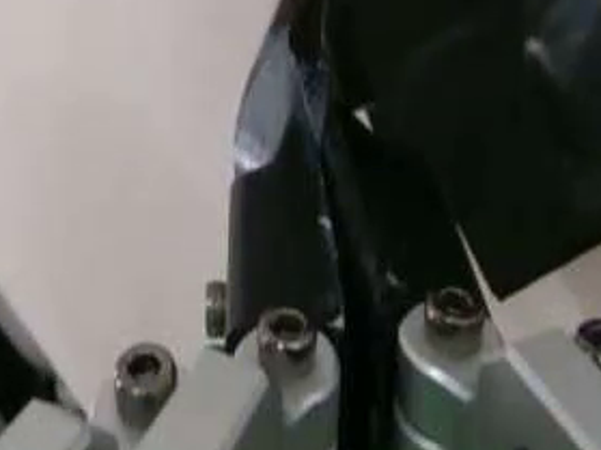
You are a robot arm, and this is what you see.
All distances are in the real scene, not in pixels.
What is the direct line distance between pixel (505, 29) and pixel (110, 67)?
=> 13.7 inches
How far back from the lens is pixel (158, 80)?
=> 22.0 inches
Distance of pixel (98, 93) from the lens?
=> 23.5 inches
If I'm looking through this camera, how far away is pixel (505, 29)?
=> 13.6 inches
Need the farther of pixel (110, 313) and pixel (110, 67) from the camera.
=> Pixel (110, 313)
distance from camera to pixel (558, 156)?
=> 14.4 inches
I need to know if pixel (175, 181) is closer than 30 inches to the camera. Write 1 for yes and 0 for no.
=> 1
